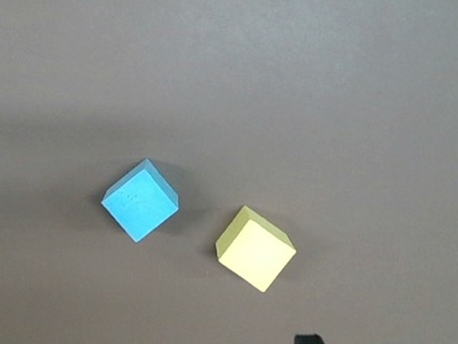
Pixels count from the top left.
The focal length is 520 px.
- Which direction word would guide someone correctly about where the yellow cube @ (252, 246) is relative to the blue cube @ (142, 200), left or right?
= right
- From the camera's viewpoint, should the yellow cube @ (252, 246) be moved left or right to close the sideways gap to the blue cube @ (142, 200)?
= left
